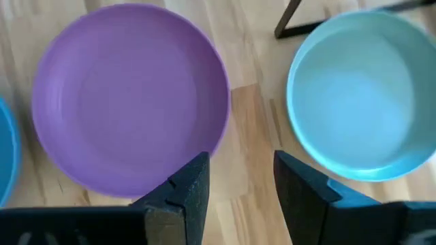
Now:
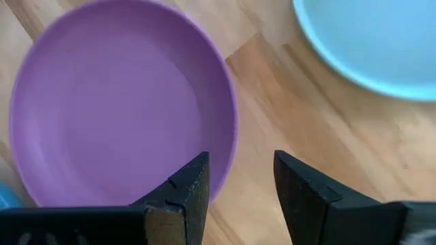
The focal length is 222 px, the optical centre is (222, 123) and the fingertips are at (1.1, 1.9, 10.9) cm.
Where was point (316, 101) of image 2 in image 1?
[274, 146]
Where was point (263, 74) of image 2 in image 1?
[249, 113]
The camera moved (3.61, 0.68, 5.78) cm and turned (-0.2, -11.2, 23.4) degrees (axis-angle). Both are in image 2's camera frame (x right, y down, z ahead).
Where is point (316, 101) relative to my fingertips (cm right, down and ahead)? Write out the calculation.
In image 1: (274, 146)
Lens distortion: small, but the shift is too small to rely on once the turn is undone
Depth by eye ≈ 17.4 cm
Right of the camera = (x − centre x) × depth ÷ focal length = (316 − 222) × 17.4 ÷ 222 = 7.4 cm
Down from the camera = (y − centre y) × depth ÷ focal length = (101 − 123) × 17.4 ÷ 222 = -1.7 cm
Offset = (right, down, depth) − fingertips = (7.4, -1.7, 17.4) − (1.1, 1.9, 10.9) = (6.3, -3.6, 6.5) cm
Would closing now pinch that exact spot? no
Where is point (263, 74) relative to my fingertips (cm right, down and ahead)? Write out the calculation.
In image 1: (249, 113)
Lens distortion: small
Without the rotation = (249, 113) rotated by (0.2, 11.2, -23.4) degrees = (287, 92)
Parallax in x = 287 − 263 = 24 px
Pixels from centre = 287 − 222 = 65 px
Depth = (focal length × move right − pixels from centre × move ahead) ÷ parallax = (222 × 3.61 − 65 × 5.78) ÷ 24 = (801.42 − 375.7) ÷ 24 = 425.72 ÷ 24 = 17.7 cm
Right of the camera = (x − centre x) × depth ÷ focal length = (263 − 222) × 17.7 ÷ 222 = 3.3 cm
Down from the camera = (y − centre y) × depth ÷ focal length = (74 − 123) × 17.7 ÷ 222 = -3.9 cm
Offset = (right, down, depth) − fingertips = (3.3, -3.9, 17.7) − (1.1, 1.9, 10.9) = (2.2, -5.8, 6.8) cm
Would closing now pinch that exact spot? no
